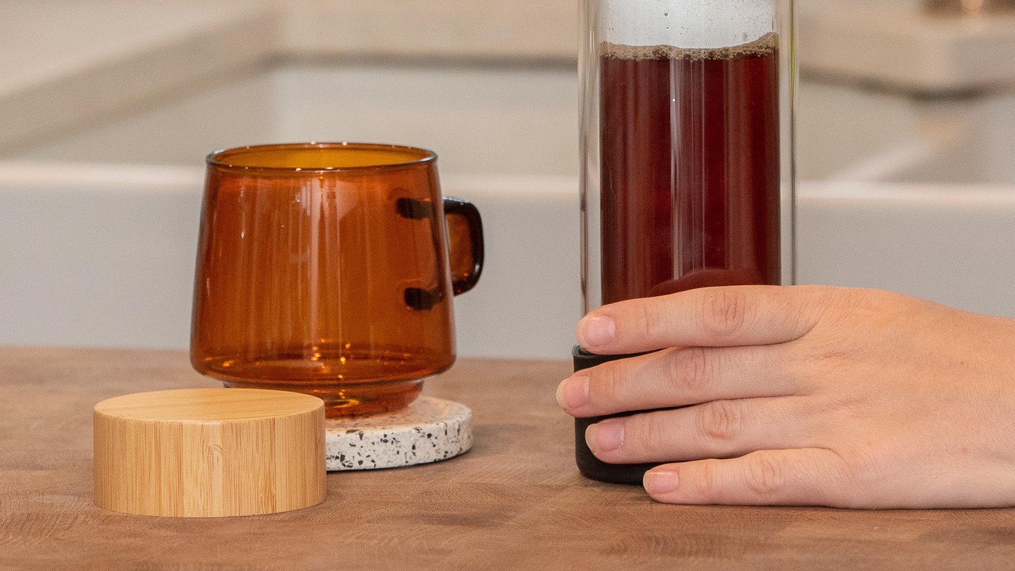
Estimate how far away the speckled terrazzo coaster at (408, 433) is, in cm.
152.0
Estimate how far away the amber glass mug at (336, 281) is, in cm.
153.1
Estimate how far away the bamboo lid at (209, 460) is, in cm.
146.7
